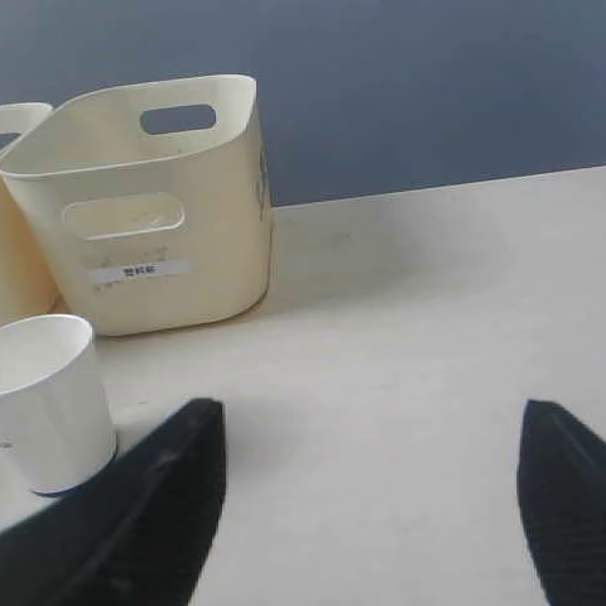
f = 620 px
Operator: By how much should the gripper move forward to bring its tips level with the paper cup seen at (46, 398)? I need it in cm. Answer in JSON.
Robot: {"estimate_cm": 17.9}
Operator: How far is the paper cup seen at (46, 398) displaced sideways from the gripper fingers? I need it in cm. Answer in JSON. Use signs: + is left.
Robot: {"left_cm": 16.7}
